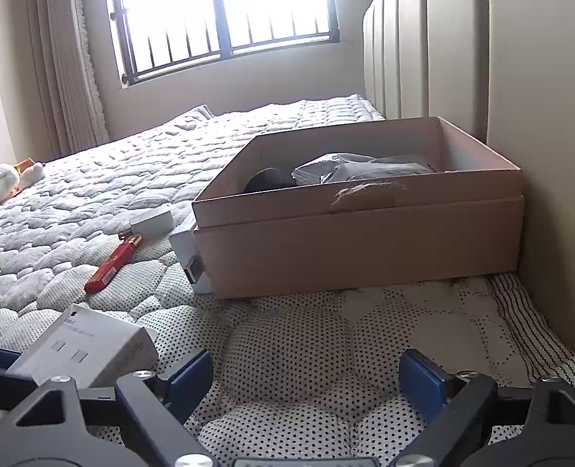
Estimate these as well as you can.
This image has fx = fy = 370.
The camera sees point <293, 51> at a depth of 206.2 centimetres.
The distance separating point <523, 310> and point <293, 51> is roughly 220.1 centimetres.
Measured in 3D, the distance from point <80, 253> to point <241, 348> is 26.4 centimetres.
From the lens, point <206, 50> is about 213.3 centimetres away.
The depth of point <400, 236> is 21.2 centimetres.
